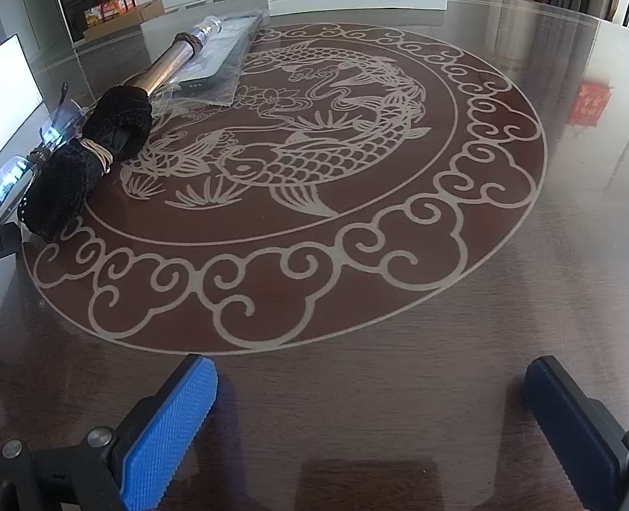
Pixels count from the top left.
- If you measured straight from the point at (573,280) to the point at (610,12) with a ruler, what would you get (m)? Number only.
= 2.603
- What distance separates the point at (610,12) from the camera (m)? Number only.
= 1.338
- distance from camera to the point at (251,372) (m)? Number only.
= 0.121
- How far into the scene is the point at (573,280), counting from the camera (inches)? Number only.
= 4.9
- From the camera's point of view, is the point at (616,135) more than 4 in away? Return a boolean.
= true
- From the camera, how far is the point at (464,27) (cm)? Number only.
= 30.1
